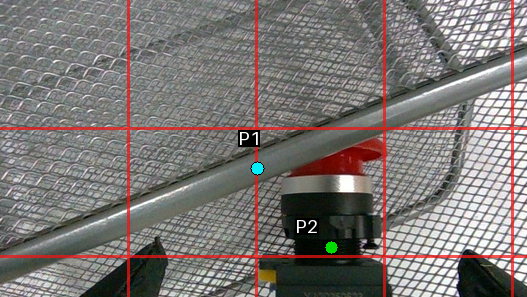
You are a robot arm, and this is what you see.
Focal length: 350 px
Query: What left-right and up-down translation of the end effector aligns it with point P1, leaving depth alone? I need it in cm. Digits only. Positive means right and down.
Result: (-1.4, -1.9)
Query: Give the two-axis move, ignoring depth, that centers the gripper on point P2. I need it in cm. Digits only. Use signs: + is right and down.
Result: (0.8, 0.1)
